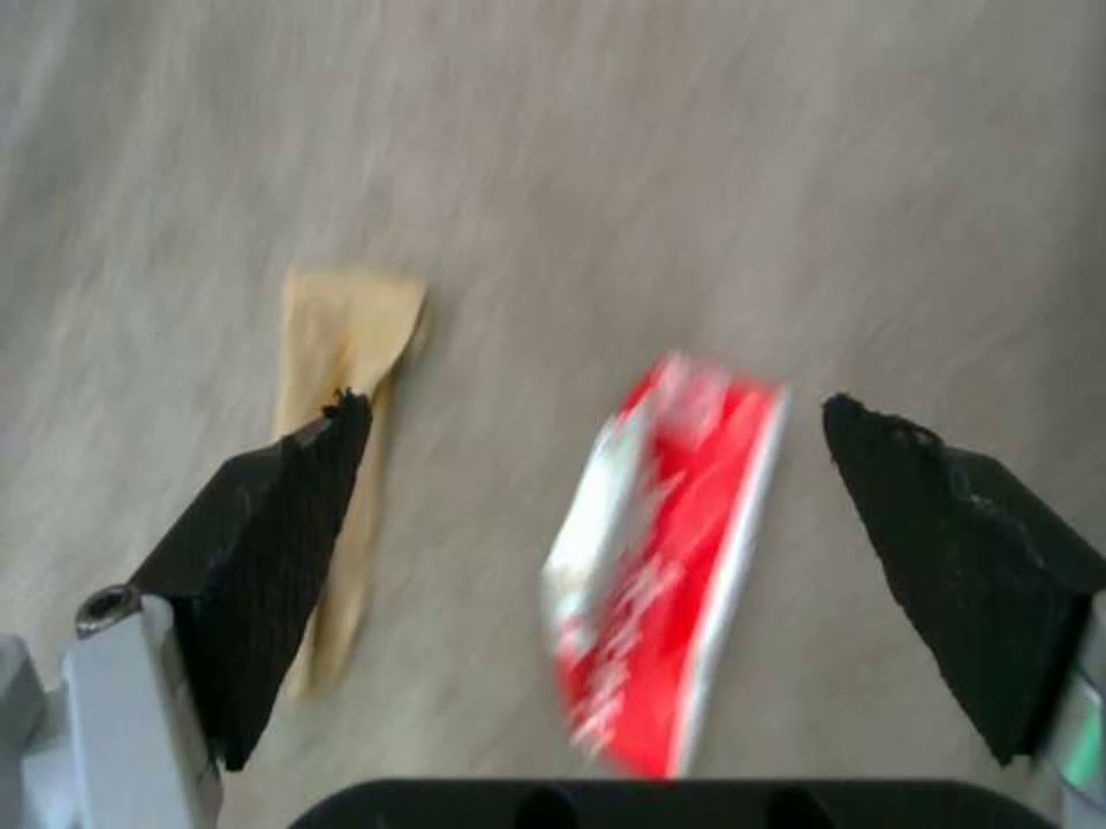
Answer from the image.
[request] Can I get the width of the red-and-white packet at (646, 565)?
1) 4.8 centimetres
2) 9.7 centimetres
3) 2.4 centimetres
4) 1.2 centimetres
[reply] 2
